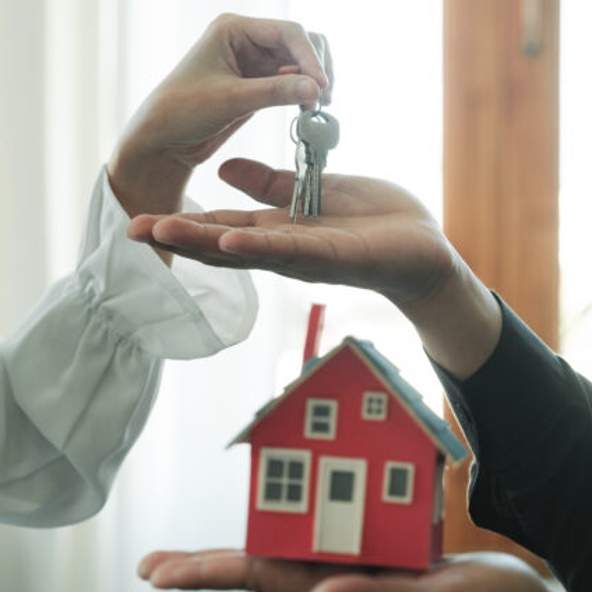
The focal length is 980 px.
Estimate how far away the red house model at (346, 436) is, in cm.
64.3
